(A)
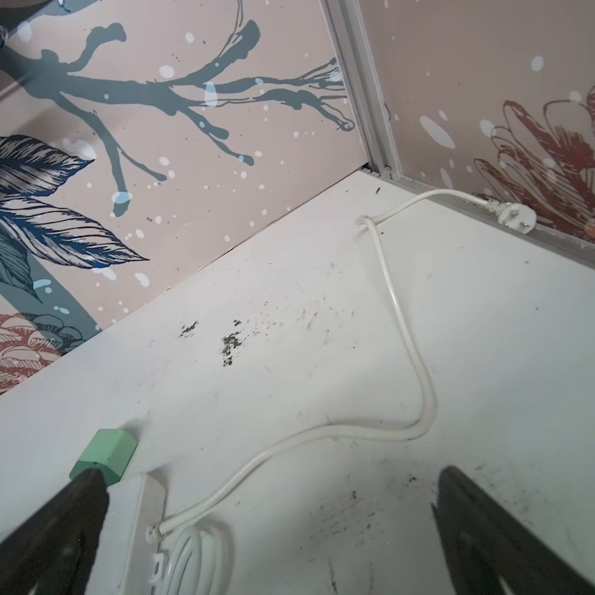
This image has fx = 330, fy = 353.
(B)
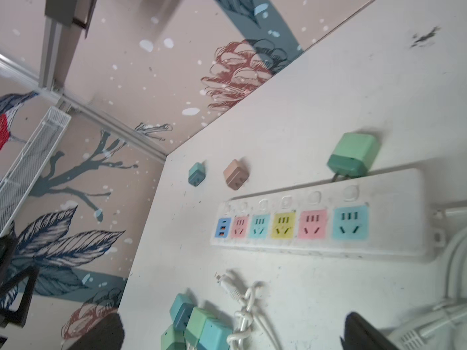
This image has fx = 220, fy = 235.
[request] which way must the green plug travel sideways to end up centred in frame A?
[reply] Right
